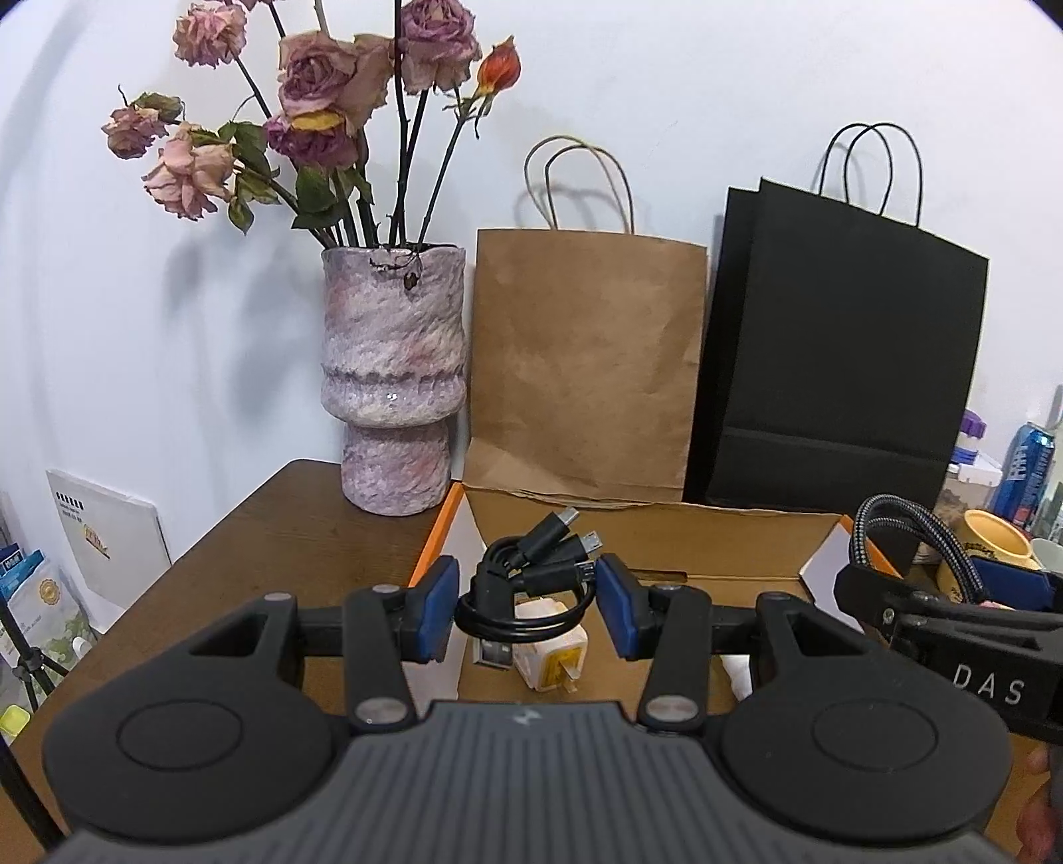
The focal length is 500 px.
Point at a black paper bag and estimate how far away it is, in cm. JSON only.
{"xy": [839, 352], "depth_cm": 34.0}
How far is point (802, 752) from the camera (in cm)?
4.6
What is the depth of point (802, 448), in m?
0.371
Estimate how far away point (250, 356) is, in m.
0.532
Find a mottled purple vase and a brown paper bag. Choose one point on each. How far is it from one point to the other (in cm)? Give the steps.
Mottled purple vase: pixel (392, 364), depth: about 37.7 cm
Brown paper bag: pixel (584, 322), depth: about 41.1 cm
Difference in the image plane: about 16.0 cm
Depth difference = 41.1 - 37.7 = 3.4 cm
Straight-line distance = sqrt(difference in the image plane^2 + depth difference^2) = sqrt(16.0^2 + 3.4^2) = 16.4 cm
